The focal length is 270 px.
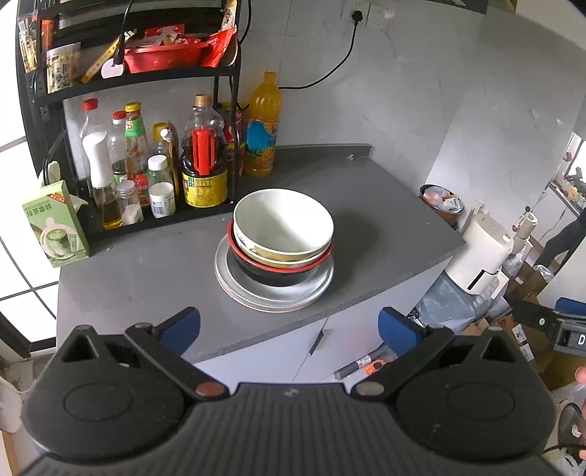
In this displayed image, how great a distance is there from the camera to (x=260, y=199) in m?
0.457

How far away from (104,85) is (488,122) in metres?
1.373

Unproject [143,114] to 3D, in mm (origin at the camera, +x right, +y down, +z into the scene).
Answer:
(-344, -307, 527)

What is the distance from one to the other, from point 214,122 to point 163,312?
0.360m

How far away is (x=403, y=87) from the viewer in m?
0.826

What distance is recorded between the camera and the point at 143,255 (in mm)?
475

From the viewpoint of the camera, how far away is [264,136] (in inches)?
25.33

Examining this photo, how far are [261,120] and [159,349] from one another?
25.04 inches

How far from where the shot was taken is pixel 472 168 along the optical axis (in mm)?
1068

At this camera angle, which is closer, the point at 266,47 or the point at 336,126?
the point at 266,47

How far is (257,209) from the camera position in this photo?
45.7 centimetres

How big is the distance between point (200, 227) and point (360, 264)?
1.121ft

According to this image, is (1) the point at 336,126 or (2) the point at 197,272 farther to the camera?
(1) the point at 336,126

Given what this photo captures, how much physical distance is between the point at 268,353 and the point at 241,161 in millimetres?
469

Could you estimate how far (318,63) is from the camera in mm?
642

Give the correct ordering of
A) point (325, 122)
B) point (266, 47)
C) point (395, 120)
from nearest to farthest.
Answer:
point (266, 47) < point (325, 122) < point (395, 120)

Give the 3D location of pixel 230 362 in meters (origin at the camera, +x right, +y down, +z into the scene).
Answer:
(-0.106, 0.205, 0.448)

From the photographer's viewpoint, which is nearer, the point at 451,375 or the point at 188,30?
the point at 451,375

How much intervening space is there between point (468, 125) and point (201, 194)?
1.219 meters

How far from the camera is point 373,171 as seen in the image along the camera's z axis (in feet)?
2.911

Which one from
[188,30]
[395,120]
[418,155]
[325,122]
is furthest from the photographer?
[418,155]

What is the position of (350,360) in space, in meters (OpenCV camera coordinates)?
(0.241, 0.460, 1.024)

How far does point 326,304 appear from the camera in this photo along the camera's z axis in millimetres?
470
